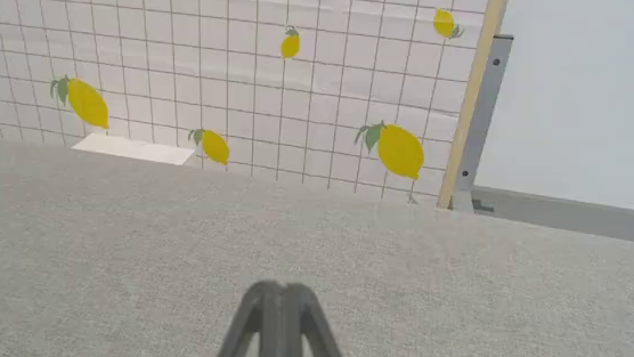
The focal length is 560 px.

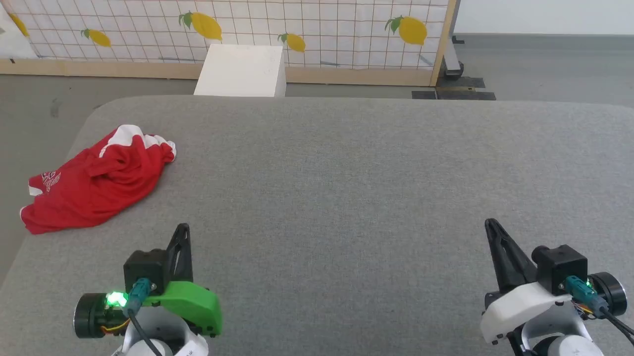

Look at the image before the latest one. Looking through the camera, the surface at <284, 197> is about 467 mm away.
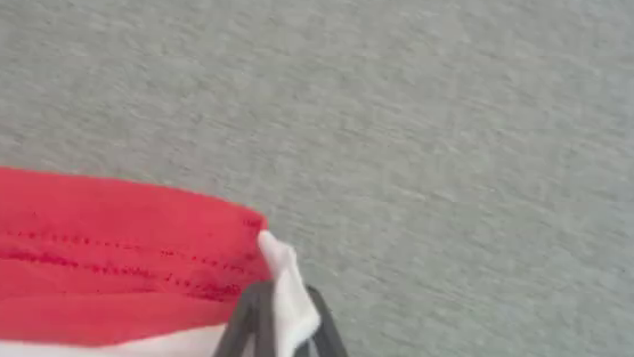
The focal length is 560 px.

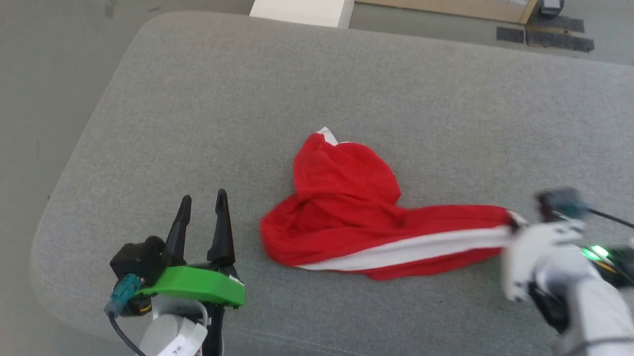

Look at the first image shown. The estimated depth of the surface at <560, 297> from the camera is 380 mm.
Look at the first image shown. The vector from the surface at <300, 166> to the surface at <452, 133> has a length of 258 mm.
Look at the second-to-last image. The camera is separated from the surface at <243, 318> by 93 mm.
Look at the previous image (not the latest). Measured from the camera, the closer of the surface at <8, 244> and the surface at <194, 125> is the surface at <8, 244>.
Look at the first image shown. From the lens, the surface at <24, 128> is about 1103 mm away.
